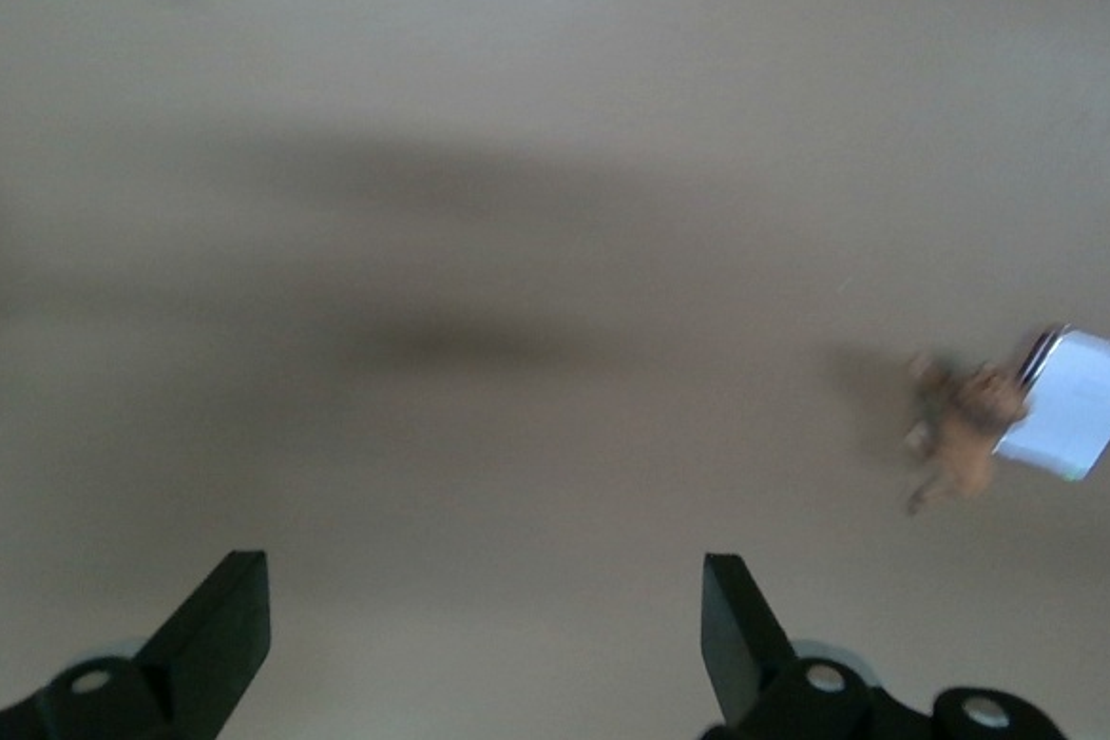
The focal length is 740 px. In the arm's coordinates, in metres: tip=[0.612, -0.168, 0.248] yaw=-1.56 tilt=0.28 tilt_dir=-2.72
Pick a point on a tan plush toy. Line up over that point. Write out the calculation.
Tan plush toy: pixel (970, 408)
Where the gripper would land: (459, 248)
Offset right in the image ~ 0.284 m
Offset up in the image ~ -0.095 m
Image right, in the arm's axes = (cos(yaw), sin(yaw)) = (cos(-1.56), sin(-1.56)) = (0.011, -1.000)
Image up, in the arm's axes = (-sin(yaw), cos(yaw)) = (1.000, 0.011)
Move = offset right * image right + offset up * image up = 0.284 * (0.011, -1.000) + (-0.095) * (1.000, 0.011) = (-0.092, -0.285) m
Goal = tip + move = (0.612, -0.168) + (-0.092, -0.285) = (0.520, -0.453) m
Distance to move = sqrt((-0.092)**2 + (-0.285)**2) = 0.299 m
Lined up already (within 0.02 m)? 0.299 >= 0.02, so no
